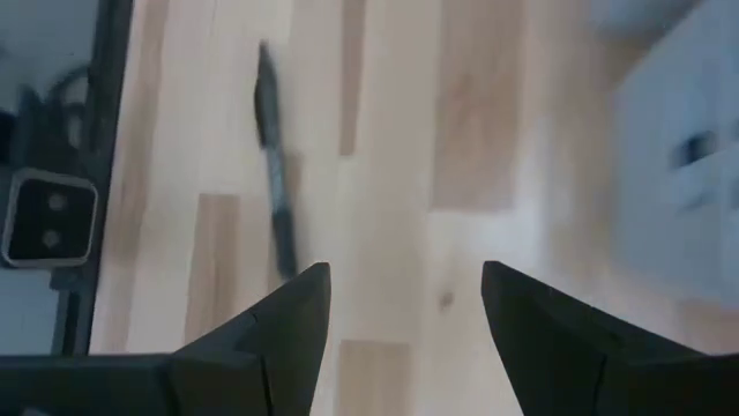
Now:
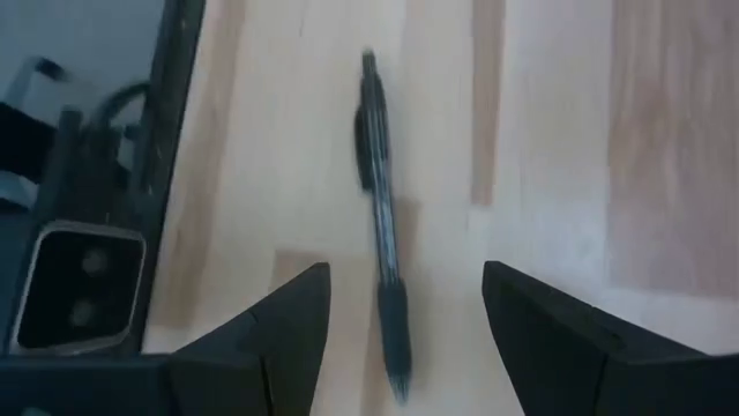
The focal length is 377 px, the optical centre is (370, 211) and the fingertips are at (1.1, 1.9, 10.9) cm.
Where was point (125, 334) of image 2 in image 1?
[85, 258]
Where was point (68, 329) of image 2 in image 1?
[42, 249]
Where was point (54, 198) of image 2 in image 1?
[24, 156]
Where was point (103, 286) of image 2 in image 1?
[66, 220]
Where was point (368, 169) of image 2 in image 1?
[265, 132]
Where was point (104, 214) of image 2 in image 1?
[63, 169]
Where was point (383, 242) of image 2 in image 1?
[275, 182]
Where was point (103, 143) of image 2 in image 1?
[57, 115]
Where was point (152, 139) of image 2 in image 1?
[97, 109]
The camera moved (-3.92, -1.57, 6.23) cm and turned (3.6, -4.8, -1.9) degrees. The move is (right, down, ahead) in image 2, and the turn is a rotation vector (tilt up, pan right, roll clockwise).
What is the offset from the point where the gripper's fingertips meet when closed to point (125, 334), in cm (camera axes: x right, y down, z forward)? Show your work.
Match in image 1: (85, 258)
Lens distortion: small
Without the rotation = (85, 258) rotated by (-3.6, 4.8, 1.9) degrees = (128, 270)
Parallax in y = 270 − 334 = -64 px
Pixels from centre = 270 − 211 = 59 px
Depth = (focal length × move down − pixels from centre × move ahead) ÷ parallax = (377 × (-1.57) − 59 × 6.23) ÷ (-64) = (-591.89 − 367.57) ÷ (-64) = -959.46 ÷ (-64) = 15.0 cm
Right of the camera ≈ -9.9 cm
Down from the camera ≈ 5.0 cm
From the fingertips = (right, down, depth) − fingertips = (-9.9, 5.0, 15.0) − (1.1, 1.9, 10.9) = (-11.0, 3.1, 4.1) cm
Between the fingers? no
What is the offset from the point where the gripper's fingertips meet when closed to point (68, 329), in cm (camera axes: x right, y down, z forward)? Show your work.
Match in image 1: (42, 249)
Lens distortion: small
Without the rotation = (42, 249) rotated by (-3.6, 4.8, 1.9) degrees = (90, 260)
Parallax in y = 260 − 329 = -69 px
Pixels from centre = 260 − 211 = 49 px
Depth = (focal length × move down − pixels from centre × move ahead) ÷ parallax = (377 × (-1.57) − 49 × 6.23) ÷ (-69) = (-591.89 − 305.27) ÷ (-69) = -897.16 ÷ (-69) = 13.0 cm
Right of the camera ≈ -10.6 cm
Down from the camera ≈ 4.2 cm
From the fingertips = (right, down, depth) − fingertips = (-10.6, 4.2, 13.0) − (1.1, 1.9, 10.9) = (-11.7, 2.3, 2.1) cm
Between the fingers? no
